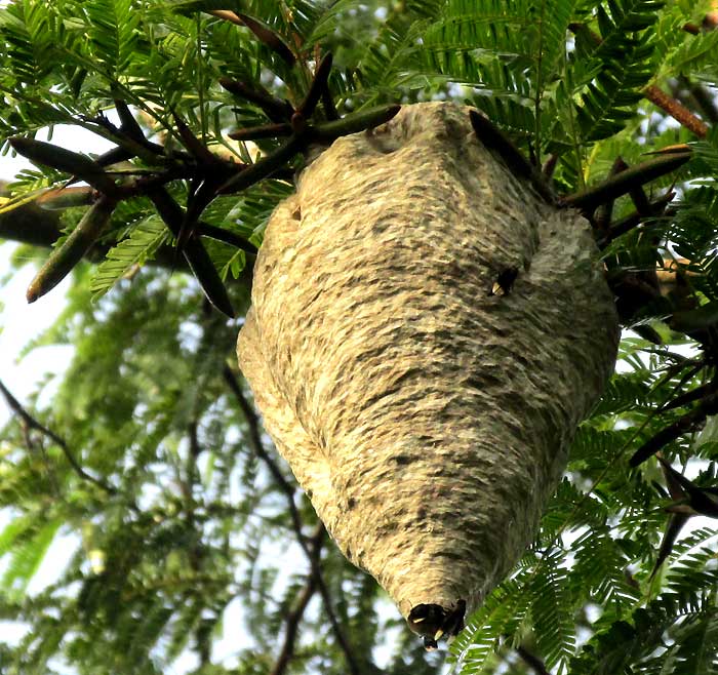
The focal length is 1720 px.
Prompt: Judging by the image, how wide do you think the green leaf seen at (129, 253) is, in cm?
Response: 1.0 centimeters

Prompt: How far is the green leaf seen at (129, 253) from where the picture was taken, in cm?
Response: 54.0 centimeters

